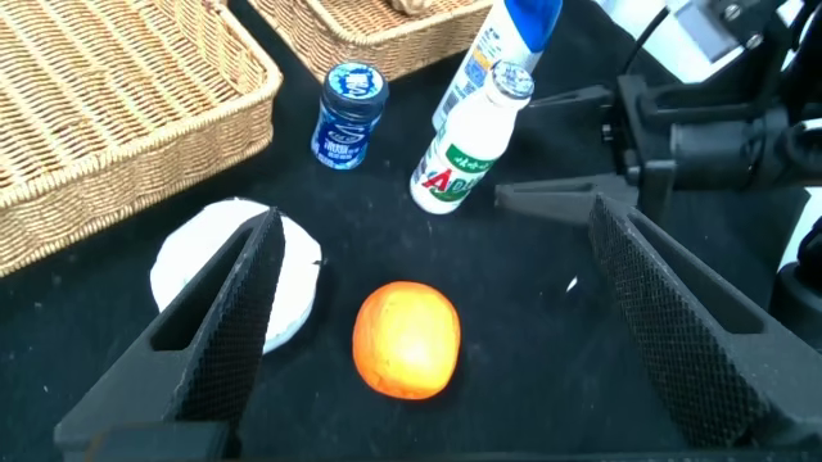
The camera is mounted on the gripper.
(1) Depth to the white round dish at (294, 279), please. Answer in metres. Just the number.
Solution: 0.277
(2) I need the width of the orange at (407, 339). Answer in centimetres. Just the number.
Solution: 6.9
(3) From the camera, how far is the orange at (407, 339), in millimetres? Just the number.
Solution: 249
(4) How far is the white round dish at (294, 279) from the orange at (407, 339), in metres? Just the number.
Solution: 0.087
